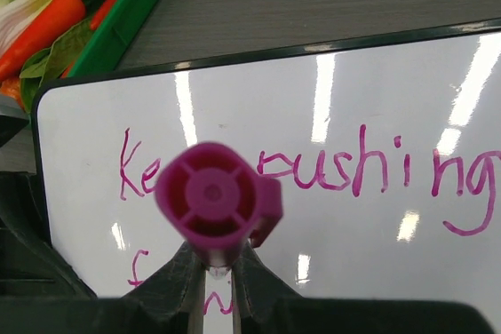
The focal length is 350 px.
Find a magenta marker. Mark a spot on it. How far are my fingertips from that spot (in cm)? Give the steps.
Where the fingertips would meet: at (218, 242), depth ≈ 14.9 cm
Magenta marker: at (218, 204), depth ≈ 5.3 cm
Forward = object depth - fingertip depth = 5.3 - 14.9 = -9.6 cm
Right of the fingertips ≈ 0.2 cm
Down from the fingertips ≈ -1.7 cm
Distance = √(forward² + right² + down²) = √((-9.6)² + 0.2² + (-1.7)²) = 9.8 cm
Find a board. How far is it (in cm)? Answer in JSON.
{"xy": [380, 134], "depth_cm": 17.8}
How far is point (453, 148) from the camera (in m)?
0.17
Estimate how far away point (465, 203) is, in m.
0.17
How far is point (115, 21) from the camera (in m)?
0.50
